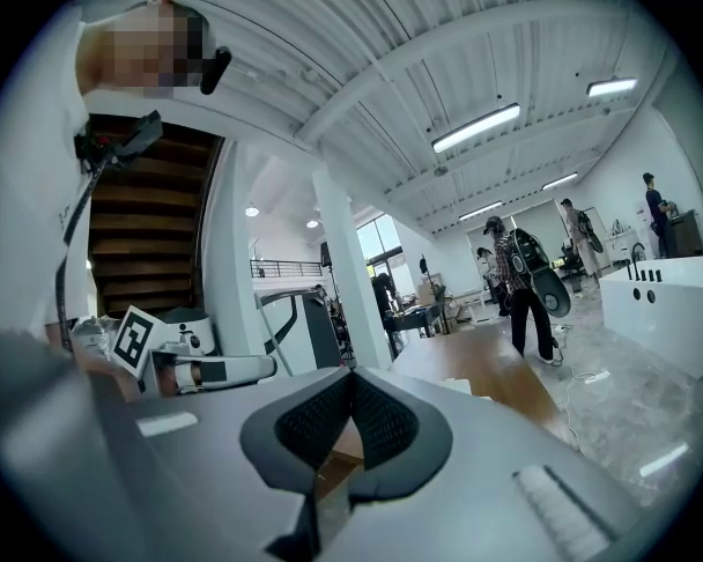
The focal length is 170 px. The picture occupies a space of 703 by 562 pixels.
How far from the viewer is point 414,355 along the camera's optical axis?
893 mm

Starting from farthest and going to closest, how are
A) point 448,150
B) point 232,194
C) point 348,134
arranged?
1. point 448,150
2. point 348,134
3. point 232,194

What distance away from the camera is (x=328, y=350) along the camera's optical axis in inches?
60.12

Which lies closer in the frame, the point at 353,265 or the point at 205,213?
the point at 353,265

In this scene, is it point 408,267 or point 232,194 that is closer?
point 232,194

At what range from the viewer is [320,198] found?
167.7 centimetres

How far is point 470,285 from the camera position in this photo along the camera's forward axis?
4988 mm

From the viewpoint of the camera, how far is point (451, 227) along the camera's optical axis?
526.3 centimetres

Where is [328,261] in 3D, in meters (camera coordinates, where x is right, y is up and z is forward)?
(-0.304, 0.257, 2.324)

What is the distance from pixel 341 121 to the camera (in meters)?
1.451

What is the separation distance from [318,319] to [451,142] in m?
2.392

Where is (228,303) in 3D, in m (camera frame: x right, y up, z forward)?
(-0.877, -0.160, 1.088)

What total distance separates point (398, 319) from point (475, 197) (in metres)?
3.821

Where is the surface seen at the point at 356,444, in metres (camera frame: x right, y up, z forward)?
(0.013, -0.434, 0.361)

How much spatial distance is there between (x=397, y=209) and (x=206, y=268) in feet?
10.778

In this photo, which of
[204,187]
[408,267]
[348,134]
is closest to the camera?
[204,187]

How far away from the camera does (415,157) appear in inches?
85.43

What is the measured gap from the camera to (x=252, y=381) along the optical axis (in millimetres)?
149

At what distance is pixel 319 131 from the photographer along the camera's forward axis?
51.64 inches

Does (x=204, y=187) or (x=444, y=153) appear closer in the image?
(x=204, y=187)

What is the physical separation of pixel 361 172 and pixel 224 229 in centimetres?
199.1

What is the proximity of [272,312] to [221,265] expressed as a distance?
56.4 cm

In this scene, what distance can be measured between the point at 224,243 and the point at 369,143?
6.392 feet
